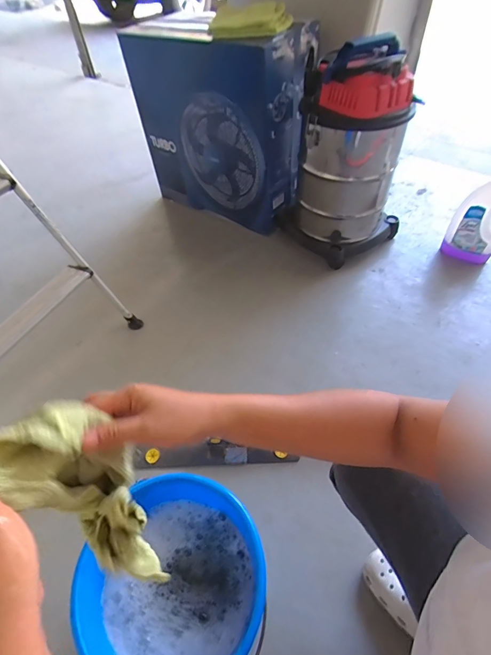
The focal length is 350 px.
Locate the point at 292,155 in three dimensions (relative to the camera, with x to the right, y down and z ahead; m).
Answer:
(0.165, -0.606, 1.250)

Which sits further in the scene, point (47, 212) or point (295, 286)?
point (47, 212)

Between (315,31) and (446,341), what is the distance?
1034 millimetres

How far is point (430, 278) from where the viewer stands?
117.4 centimetres

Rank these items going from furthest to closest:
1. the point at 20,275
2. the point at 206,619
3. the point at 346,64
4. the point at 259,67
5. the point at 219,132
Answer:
the point at 20,275
the point at 219,132
the point at 259,67
the point at 346,64
the point at 206,619

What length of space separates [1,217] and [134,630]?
1358mm

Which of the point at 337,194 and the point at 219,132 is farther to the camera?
the point at 219,132

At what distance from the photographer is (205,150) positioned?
4.136 feet

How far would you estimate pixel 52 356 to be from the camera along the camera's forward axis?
109.1cm

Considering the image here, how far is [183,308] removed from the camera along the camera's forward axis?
1152 millimetres

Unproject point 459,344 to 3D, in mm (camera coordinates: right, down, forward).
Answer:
(607, 49, 1003)

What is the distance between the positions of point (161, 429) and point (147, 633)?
1.382ft

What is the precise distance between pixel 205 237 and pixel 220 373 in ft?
1.940

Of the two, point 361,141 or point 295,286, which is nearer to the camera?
point 361,141

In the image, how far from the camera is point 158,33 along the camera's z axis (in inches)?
42.74

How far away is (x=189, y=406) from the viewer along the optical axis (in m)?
0.317

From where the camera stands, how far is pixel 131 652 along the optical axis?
0.498 m

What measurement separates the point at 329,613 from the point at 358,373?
522 mm

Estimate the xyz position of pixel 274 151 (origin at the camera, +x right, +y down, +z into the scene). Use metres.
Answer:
(0.093, -0.574, 1.156)

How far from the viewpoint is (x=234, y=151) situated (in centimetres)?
118.4

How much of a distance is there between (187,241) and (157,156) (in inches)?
15.01

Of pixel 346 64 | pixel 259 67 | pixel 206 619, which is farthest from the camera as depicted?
pixel 259 67

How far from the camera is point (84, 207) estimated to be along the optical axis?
152.4 cm
